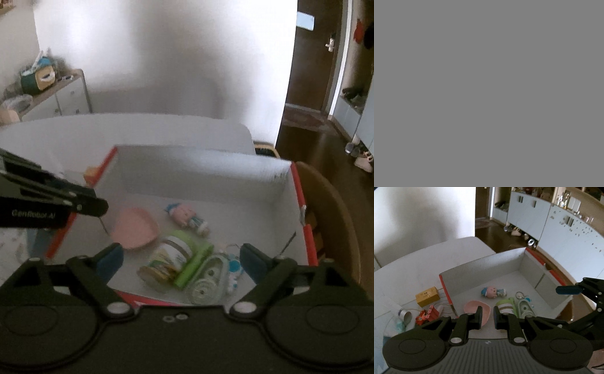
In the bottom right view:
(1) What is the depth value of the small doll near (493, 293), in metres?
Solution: 0.288 m
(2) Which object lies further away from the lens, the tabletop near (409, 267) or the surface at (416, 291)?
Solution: The tabletop near (409, 267)
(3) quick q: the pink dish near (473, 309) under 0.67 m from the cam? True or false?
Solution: True
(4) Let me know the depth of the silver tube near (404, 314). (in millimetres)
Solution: 212 mm
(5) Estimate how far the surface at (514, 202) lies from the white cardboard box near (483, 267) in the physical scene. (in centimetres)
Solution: 206.4 cm
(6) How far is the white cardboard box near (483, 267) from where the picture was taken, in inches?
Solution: 11.2 in
